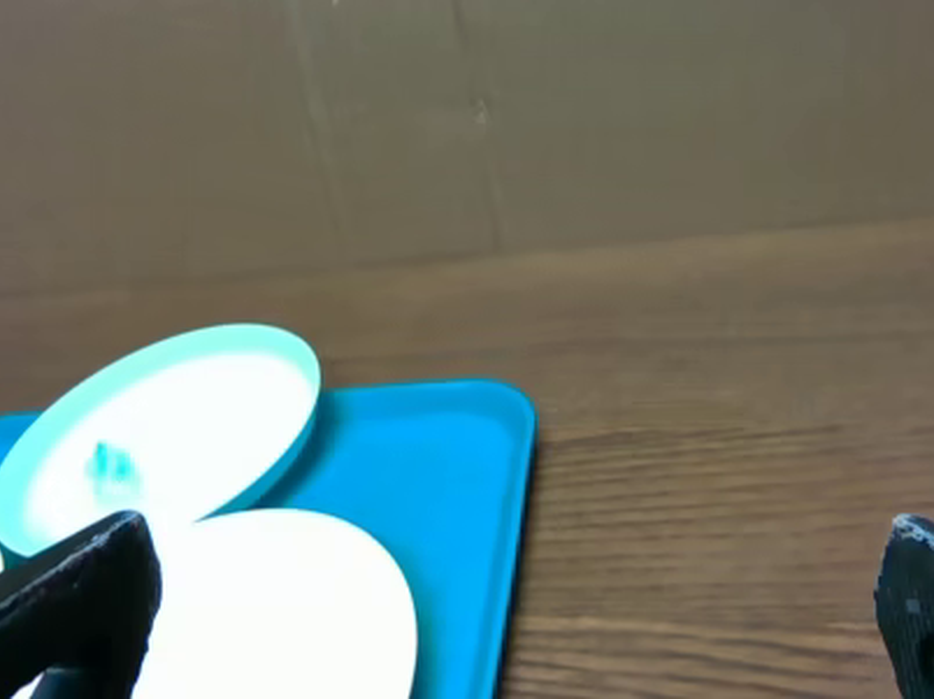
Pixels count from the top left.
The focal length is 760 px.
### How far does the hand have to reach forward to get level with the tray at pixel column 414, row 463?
25.8 centimetres

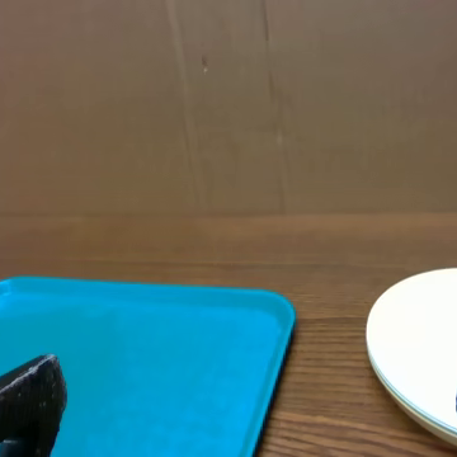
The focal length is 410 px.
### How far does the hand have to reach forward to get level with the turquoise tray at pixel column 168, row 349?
23.2 centimetres

